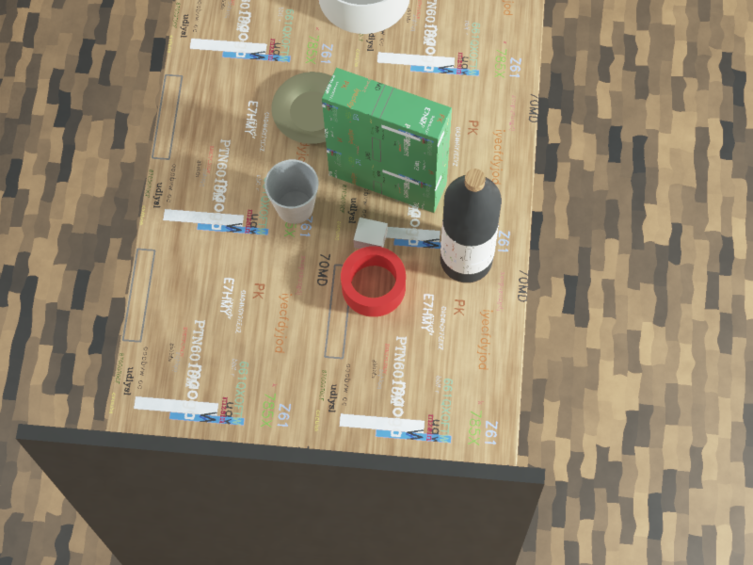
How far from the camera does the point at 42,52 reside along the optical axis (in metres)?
3.63

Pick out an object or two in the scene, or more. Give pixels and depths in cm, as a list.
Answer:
- block [370, 234]: 254.4 cm
- box [386, 139]: 240.7 cm

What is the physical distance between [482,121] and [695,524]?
1063mm

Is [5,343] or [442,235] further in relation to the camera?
[5,343]

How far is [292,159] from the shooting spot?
8.298ft

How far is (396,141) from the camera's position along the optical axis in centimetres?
239.9

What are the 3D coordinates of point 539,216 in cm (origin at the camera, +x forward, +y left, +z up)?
(345.8, -36.7, 14.9)

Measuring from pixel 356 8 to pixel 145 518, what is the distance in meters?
0.94

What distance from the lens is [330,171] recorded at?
2602 millimetres

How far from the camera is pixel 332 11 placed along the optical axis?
268.8 cm

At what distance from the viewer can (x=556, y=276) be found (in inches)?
134.01

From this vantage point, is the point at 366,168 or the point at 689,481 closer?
the point at 366,168

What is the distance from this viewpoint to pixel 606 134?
353.2 cm

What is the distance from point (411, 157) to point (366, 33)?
15.17 inches

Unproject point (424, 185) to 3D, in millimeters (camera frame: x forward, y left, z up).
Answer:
(2506, -79, 157)

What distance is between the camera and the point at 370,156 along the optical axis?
2.49 metres

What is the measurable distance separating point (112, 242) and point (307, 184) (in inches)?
39.40

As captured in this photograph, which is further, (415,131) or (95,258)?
(95,258)
